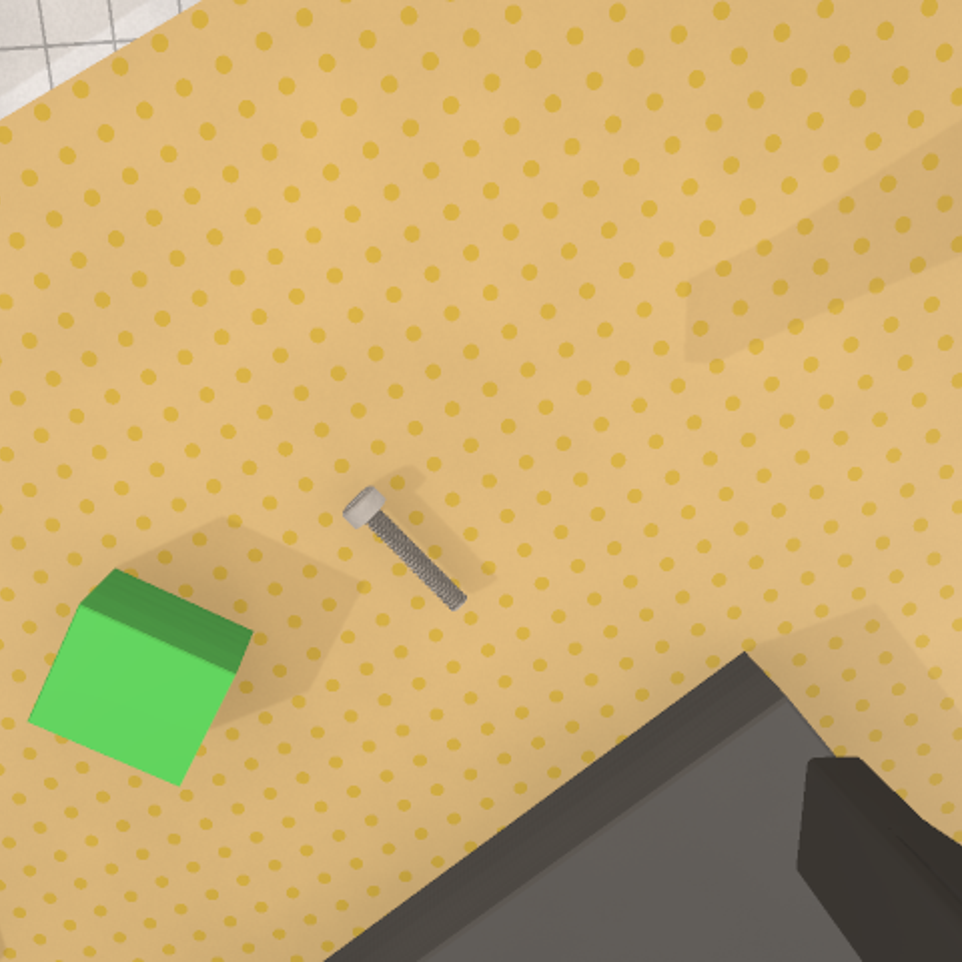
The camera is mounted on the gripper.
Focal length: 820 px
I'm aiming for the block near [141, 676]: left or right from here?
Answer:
Left.
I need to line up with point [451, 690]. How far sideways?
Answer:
14 mm to the right.
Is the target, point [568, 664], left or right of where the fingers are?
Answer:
Right.
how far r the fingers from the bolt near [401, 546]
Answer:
Approx. 85 mm.
